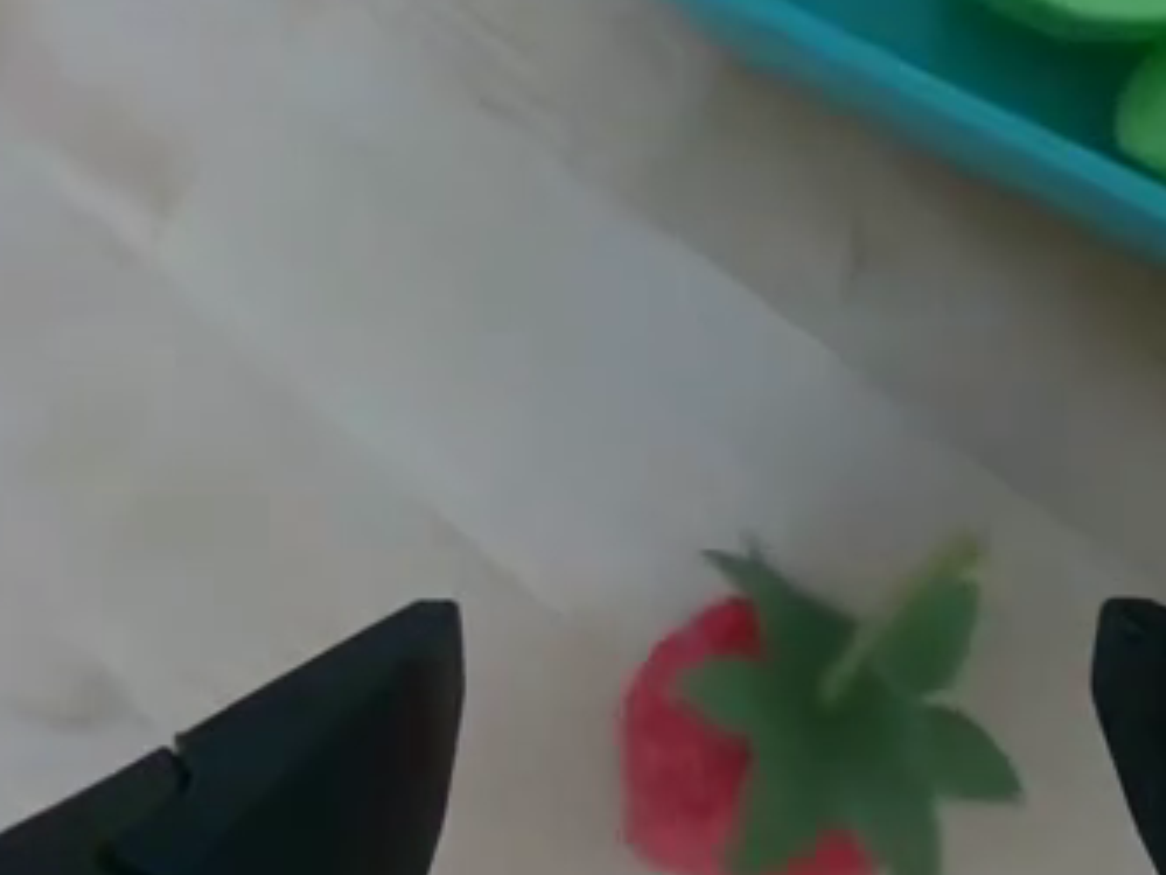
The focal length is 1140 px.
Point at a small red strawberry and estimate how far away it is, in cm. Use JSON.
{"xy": [796, 750], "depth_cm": 10.3}
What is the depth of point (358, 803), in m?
0.081
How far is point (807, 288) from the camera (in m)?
0.135
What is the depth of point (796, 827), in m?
0.101
